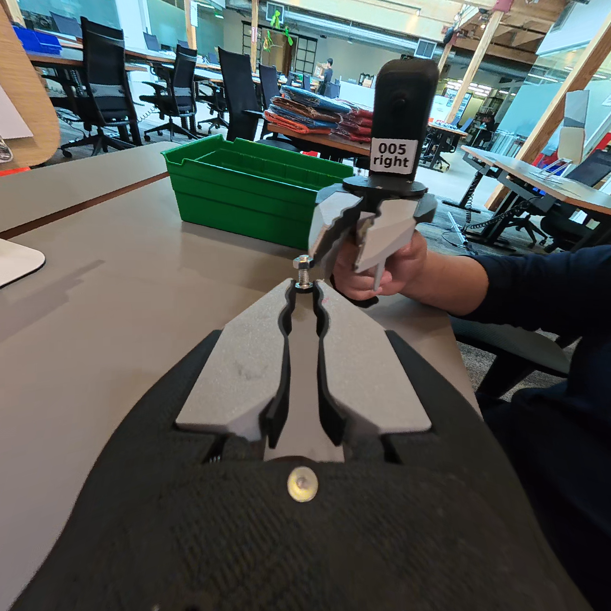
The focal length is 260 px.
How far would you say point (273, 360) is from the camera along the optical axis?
0.271ft

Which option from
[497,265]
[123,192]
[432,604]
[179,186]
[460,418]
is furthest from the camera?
[123,192]

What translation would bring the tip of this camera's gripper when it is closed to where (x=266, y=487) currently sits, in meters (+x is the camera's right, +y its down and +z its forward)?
(-0.007, 0.049, -0.103)

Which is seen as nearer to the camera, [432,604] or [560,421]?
[432,604]

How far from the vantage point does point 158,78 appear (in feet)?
12.823

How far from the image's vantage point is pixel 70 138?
9.356 feet

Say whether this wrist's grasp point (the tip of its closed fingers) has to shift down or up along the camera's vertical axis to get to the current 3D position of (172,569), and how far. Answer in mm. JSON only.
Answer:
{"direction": "down", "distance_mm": 56}

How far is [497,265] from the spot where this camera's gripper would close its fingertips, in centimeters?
33.4

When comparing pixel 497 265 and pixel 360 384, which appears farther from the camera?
pixel 497 265

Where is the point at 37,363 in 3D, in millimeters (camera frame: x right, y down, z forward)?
(-223, 48, 213)

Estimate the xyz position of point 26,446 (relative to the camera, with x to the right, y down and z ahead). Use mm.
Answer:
(-186, 94, 171)

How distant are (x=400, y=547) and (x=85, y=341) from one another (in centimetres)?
29.2

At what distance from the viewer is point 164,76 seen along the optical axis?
3.494 meters

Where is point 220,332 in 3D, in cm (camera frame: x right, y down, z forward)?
(-3.1, 1.0, 9.4)

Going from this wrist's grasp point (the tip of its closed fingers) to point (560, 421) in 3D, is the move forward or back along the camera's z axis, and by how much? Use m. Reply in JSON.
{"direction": "forward", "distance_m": 0.135}

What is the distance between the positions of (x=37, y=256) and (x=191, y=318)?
20.4 centimetres

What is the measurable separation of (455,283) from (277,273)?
242 millimetres

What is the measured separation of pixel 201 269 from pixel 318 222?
0.232 metres

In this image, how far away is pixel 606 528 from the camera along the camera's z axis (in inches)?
8.35

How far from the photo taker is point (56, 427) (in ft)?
0.599

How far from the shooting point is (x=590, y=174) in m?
2.726

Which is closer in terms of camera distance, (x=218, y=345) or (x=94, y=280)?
(x=218, y=345)

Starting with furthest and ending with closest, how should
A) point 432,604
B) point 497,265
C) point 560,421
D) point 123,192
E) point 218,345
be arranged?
point 123,192 > point 497,265 > point 560,421 > point 218,345 > point 432,604

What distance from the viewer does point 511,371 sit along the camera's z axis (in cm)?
49.4

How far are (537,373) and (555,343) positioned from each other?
1239 mm

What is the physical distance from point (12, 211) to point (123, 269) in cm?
21.5

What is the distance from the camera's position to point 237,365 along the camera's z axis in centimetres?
8.0
